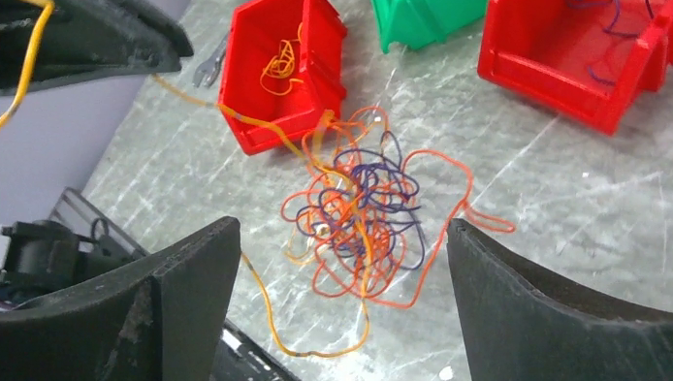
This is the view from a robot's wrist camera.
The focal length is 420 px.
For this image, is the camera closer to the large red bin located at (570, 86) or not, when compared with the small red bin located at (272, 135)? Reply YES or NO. YES
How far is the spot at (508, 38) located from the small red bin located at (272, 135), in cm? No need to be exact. Around 25 cm
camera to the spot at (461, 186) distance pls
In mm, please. Around 358 mm
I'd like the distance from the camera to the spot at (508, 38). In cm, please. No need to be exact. Around 33 cm
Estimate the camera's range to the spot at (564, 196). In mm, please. Around 309 mm
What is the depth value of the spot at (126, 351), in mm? Around 80 mm
